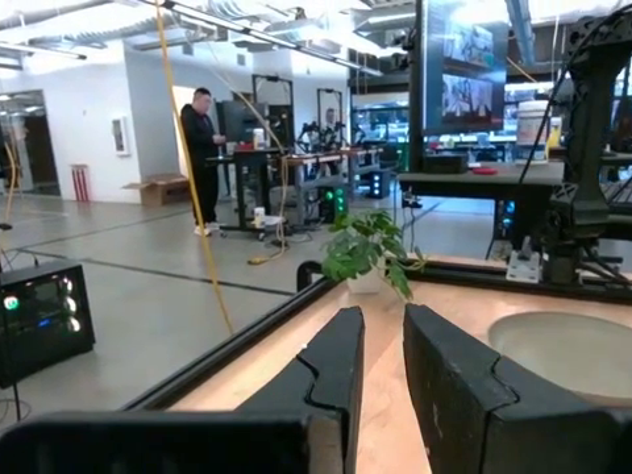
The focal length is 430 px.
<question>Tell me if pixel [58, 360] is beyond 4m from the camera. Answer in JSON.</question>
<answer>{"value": false}</answer>
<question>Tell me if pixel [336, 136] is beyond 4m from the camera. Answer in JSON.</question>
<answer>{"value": true}</answer>
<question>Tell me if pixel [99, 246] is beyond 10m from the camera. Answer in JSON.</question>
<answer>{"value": false}</answer>
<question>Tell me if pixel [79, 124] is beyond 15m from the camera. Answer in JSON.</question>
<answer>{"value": false}</answer>
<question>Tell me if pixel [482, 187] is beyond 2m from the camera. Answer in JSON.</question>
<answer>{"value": false}</answer>
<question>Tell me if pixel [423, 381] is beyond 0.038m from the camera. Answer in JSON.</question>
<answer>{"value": true}</answer>
